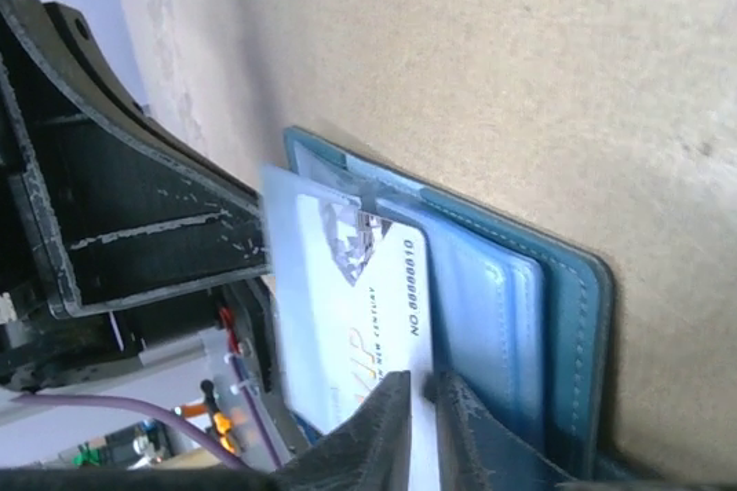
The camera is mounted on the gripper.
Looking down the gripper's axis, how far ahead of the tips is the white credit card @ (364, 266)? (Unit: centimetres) 2.8
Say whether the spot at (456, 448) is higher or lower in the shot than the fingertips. lower
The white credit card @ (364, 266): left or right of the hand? left
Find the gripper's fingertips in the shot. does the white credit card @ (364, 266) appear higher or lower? higher
